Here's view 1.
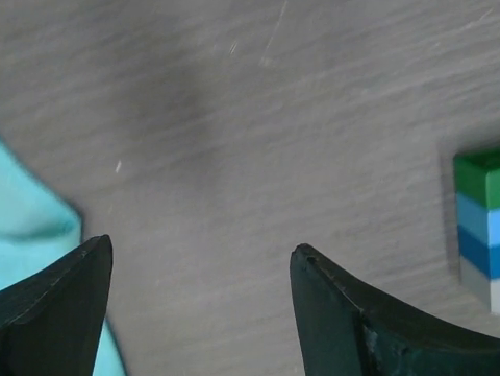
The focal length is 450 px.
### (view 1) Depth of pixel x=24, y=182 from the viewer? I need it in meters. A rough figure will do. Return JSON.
{"estimate_m": 0.24}

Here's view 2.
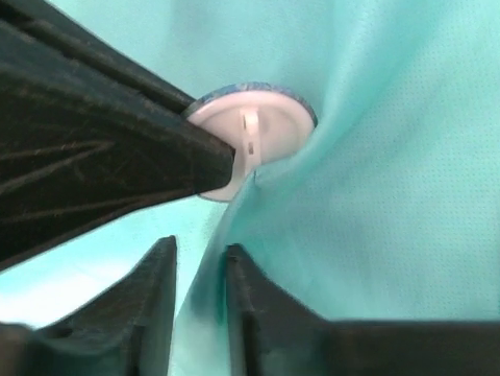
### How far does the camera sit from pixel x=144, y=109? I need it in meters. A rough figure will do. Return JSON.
{"estimate_m": 0.10}

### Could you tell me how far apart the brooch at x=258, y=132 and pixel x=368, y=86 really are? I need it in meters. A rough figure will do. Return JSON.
{"estimate_m": 0.06}

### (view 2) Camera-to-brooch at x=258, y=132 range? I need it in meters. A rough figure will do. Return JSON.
{"estimate_m": 0.12}

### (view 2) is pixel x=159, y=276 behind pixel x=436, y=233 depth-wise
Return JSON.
{"estimate": false}

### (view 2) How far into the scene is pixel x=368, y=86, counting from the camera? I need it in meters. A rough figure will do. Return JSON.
{"estimate_m": 0.16}

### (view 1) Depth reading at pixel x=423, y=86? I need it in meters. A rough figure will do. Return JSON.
{"estimate_m": 0.24}

